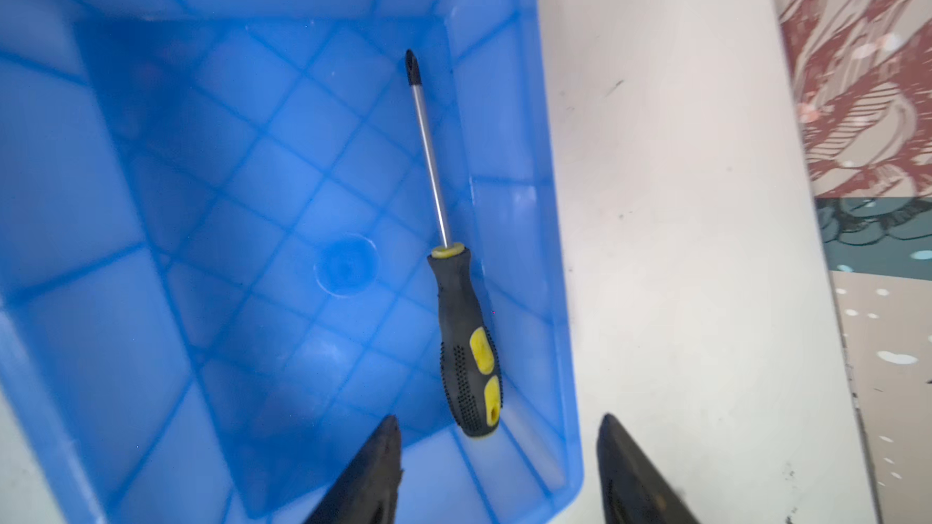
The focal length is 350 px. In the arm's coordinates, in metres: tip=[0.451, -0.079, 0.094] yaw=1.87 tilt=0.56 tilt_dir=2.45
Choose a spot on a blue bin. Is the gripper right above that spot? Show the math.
Blue bin: at (217, 329)
Where the gripper would land: (420, 322)
Gap right in the image ≈ -0.074 m
Gap up in the image ≈ 0.011 m
Image right, in the arm's axes = (cos(yaw), sin(yaw)) = (cos(1.87), sin(1.87)) = (-0.295, 0.956)
Image up, in the arm's axes = (-sin(yaw), cos(yaw)) = (-0.956, -0.295)
Move = gap right × image right + gap up × image up = -0.074 × (-0.295, 0.956) + 0.011 × (-0.956, -0.295) = (0.011, -0.074) m
Goal = tip + move = (0.451, -0.079) + (0.011, -0.074) = (0.462, -0.153) m
Distance to move = √(0.011² + (-0.074)²) = 0.075 m
Lined up (within 0.02 m)? 0.075 ≥ 0.02, so no
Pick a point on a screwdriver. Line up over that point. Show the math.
Screwdriver: at (469, 360)
Where the gripper would land: (420, 322)
Gap right in the image ≈ 0.012 m
Gap up in the image ≈ -0.008 m
Image right, in the arm's axes = (cos(yaw), sin(yaw)) = (cos(1.87), sin(1.87)) = (-0.295, 0.956)
Image up, in the arm's axes = (-sin(yaw), cos(yaw)) = (-0.956, -0.295)
Move = gap right × image right + gap up × image up = 0.012 × (-0.295, 0.956) + (-0.008) × (-0.956, -0.295) = (0.004, 0.014) m
Goal = tip + move = (0.451, -0.079) + (0.004, 0.014) = (0.455, -0.065) m
Distance to move = √(0.004² + 0.014²) = 0.015 m
Lined up before the move (within 0.02 m)? 0.015 < 0.02, so yes
